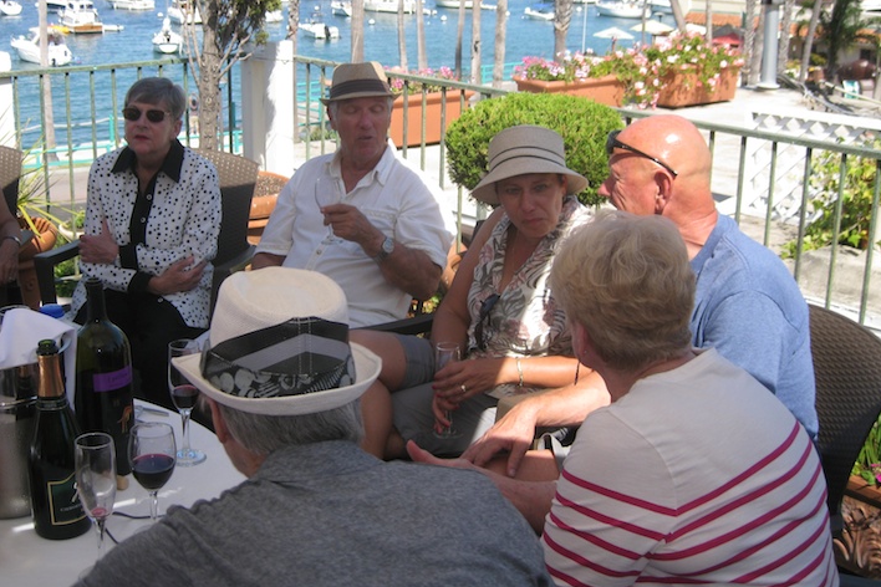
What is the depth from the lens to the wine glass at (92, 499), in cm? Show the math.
Opposite edges: (94, 432), (99, 552)
True size parallel to the image plane: about 20.1 cm
Apparent size = sqrt((99 - 94)^2 + (552 - 432)^2) = 120 px
Focal length: about 950 px
Depth = focal length * true size / apparent size = 950 * 20.1 / 120 = 159.1 cm
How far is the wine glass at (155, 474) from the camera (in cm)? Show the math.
Opposite edges: (156, 421), (151, 518)
True size parallel to the image plane: about 17.8 cm
Apparent size = sqrt((156 - 151)^2 + (518 - 421)^2) = 97 px
Depth = focal length * true size / apparent size = 950 * 17.8 / 97 = 174.3 cm
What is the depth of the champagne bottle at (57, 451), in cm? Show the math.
Opposite edges: (41, 340), (70, 539)
True size parallel to the image plane: about 35.1 cm
Apparent size = sqrt((70 - 41)^2 + (539 - 340)^2) = 201 px
Depth = focal length * true size / apparent size = 950 * 35.1 / 201 = 165.9 cm
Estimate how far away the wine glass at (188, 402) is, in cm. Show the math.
Opposite edges: (181, 339), (190, 466)
True size parallel to the image plane: about 26.7 cm
Apparent size = sqrt((190 - 181)^2 + (466 - 339)^2) = 127 px
Depth = focal length * true size / apparent size = 950 * 26.7 / 127 = 199.7 cm
